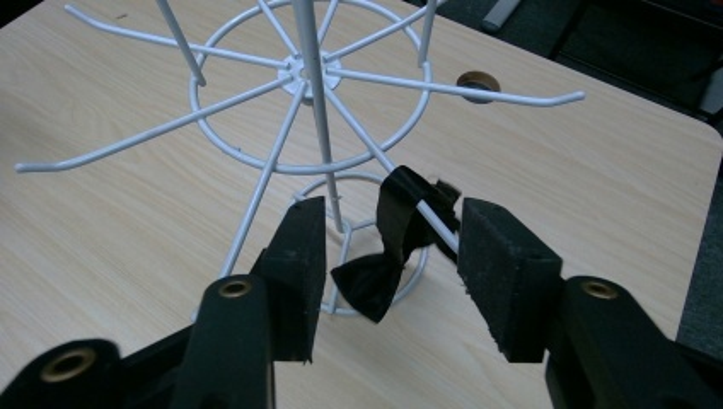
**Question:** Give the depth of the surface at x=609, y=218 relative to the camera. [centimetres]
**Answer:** 34.4 centimetres

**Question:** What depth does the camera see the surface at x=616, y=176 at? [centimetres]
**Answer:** 36.2 centimetres

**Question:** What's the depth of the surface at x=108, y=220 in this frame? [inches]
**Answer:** 13.7 inches

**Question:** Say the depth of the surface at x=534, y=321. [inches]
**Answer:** 2.9 inches

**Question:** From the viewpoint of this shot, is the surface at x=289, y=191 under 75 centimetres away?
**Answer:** yes

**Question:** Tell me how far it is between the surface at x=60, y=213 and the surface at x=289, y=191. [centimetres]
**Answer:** 21.9 centimetres

